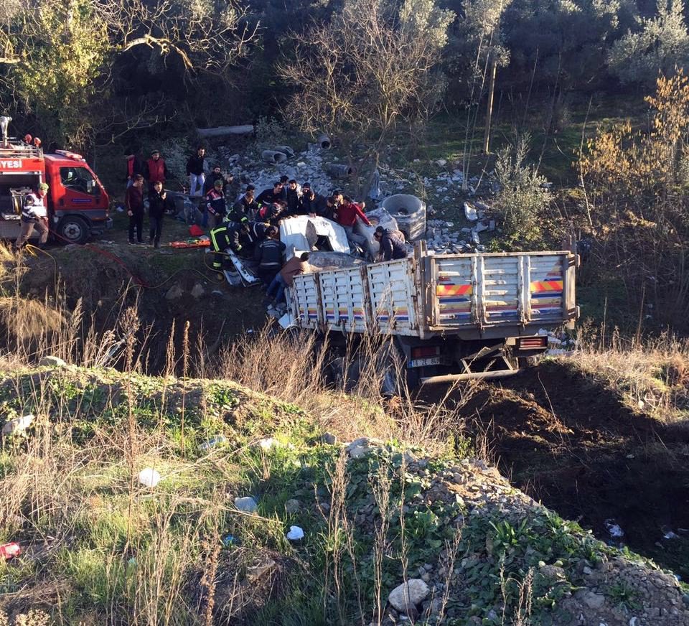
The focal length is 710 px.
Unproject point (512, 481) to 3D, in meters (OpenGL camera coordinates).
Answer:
(1.62, -1.63, -6.90)

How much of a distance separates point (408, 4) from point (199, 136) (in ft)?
25.6

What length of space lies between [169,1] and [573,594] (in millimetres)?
22111

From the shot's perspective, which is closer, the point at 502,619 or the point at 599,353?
the point at 502,619

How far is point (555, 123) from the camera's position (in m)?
23.1

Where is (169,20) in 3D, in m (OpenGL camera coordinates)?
(-5.37, 8.99, -21.91)

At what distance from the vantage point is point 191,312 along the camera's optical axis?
1465 centimetres

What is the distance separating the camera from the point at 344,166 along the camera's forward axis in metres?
20.7

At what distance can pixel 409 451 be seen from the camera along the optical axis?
16.8ft

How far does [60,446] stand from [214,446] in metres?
1.06

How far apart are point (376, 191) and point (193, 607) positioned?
55.6ft

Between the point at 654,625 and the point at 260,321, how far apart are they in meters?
11.7

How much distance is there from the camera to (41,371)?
6.33 m

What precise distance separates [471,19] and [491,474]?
2261cm

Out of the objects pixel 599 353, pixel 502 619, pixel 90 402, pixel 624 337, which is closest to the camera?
pixel 502 619

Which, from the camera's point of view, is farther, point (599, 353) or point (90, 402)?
point (599, 353)

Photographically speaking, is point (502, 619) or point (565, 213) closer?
point (502, 619)

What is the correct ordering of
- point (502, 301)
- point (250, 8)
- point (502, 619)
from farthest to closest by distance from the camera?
point (250, 8), point (502, 301), point (502, 619)

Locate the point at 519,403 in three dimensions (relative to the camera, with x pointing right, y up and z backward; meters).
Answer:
(2.24, -1.15, -9.09)

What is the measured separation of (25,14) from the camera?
17672 millimetres

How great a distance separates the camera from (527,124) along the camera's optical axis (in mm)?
23656

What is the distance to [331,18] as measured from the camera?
942 inches

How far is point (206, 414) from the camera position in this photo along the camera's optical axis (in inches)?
227
